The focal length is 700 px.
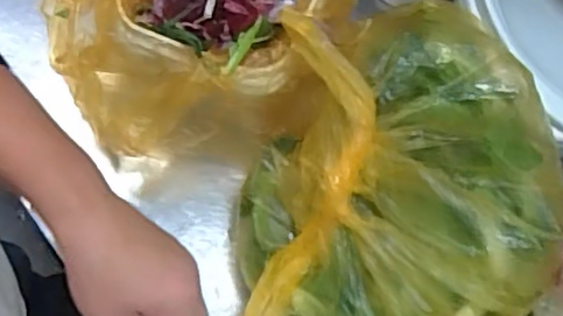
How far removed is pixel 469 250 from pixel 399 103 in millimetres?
123

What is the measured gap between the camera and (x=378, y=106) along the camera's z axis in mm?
560

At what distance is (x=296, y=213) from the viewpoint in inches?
22.79

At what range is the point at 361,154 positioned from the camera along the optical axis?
21.68 inches

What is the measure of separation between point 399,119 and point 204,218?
9.30 inches

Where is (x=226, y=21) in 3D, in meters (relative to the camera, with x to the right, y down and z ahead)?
(-0.050, -0.124, 0.621)

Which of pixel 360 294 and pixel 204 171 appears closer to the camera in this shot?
pixel 360 294

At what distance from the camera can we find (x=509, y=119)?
55.2 centimetres

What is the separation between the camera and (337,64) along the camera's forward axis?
0.540 meters

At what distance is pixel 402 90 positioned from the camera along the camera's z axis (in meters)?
0.569

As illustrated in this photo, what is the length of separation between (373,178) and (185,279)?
19.3 centimetres

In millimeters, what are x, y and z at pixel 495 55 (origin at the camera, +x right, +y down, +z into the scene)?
(167, -81, 557)

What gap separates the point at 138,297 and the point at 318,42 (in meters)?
0.244

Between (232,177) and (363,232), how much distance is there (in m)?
0.200

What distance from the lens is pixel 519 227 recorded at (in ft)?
1.795

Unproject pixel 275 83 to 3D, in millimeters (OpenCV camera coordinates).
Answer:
(-6, -66, 610)

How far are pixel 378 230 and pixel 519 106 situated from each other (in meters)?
0.144

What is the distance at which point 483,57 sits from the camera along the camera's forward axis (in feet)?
1.841

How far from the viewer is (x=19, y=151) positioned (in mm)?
411
